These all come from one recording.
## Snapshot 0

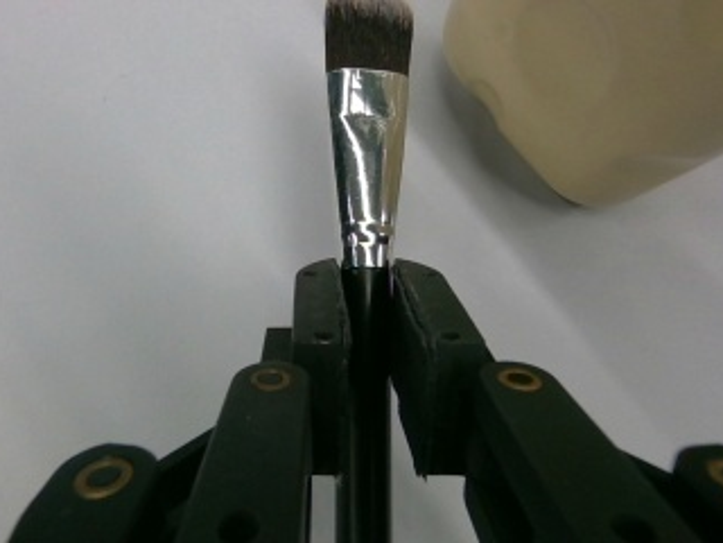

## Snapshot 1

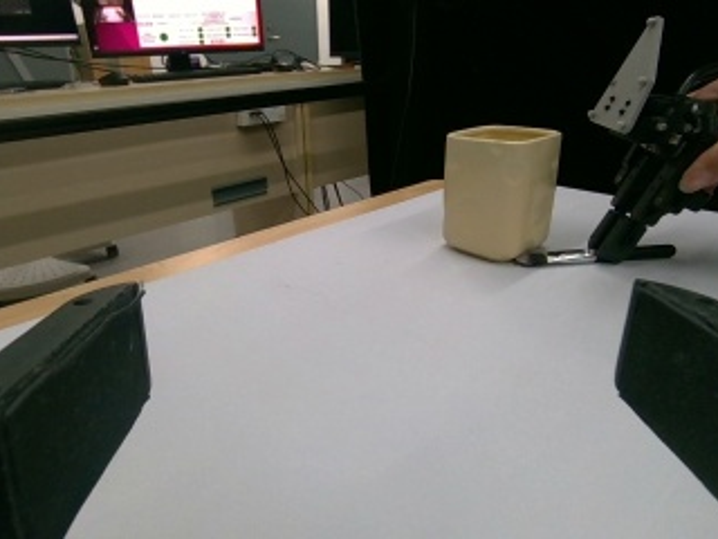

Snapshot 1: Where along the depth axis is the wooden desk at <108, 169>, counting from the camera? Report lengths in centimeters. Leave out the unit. 132
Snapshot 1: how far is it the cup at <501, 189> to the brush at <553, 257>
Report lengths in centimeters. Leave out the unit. 8
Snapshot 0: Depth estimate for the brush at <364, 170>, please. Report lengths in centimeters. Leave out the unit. 9
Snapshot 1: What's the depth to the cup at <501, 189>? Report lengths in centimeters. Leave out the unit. 42
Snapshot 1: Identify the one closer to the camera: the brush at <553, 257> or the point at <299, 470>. point at <299, 470>
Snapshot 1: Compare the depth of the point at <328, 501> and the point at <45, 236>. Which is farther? point at <45, 236>
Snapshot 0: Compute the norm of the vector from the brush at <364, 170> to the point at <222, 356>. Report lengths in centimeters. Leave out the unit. 7
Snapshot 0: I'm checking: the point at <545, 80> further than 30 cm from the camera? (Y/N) N
